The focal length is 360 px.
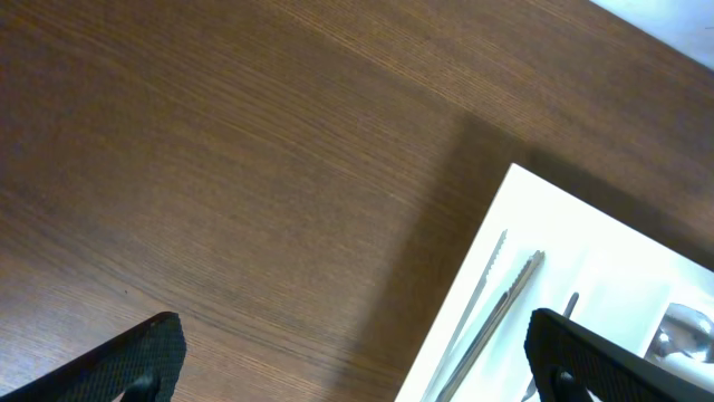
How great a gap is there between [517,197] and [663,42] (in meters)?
0.237

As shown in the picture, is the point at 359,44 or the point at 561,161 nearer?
the point at 359,44

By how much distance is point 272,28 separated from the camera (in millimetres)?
312

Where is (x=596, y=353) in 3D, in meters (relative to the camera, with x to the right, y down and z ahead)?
(0.046, 0.029, 0.069)

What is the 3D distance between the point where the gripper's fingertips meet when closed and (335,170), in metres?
0.234

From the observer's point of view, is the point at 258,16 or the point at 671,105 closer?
the point at 258,16

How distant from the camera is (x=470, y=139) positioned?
333 mm

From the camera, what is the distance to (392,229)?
0.326m

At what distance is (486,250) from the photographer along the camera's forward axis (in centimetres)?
28.7

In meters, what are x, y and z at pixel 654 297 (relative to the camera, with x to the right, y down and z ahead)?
(0.254, 0.082, 0.307)

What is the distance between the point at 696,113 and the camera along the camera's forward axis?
1.173 feet

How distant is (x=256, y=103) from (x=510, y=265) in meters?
0.271

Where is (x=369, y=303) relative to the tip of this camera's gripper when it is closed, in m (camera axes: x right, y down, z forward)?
(0.011, 0.057, 0.230)

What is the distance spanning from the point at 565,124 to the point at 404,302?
0.226 metres

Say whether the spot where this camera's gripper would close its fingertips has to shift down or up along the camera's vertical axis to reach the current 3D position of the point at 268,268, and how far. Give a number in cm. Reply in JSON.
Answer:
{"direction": "down", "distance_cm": 2.4}

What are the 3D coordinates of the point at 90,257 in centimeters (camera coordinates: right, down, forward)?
(-22.3, 4.6, 29.9)

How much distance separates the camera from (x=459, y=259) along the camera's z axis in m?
0.333

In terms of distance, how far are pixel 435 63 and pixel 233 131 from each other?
18.9 centimetres

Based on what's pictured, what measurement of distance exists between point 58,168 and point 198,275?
0.143 metres

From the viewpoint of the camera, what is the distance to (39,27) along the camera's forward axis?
0.957ft

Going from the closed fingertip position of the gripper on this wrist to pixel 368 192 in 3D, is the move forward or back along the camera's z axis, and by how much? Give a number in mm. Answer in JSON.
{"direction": "forward", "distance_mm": 228}

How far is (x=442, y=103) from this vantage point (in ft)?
1.080

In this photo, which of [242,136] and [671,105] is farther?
[671,105]

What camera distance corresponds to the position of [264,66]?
0.312 m
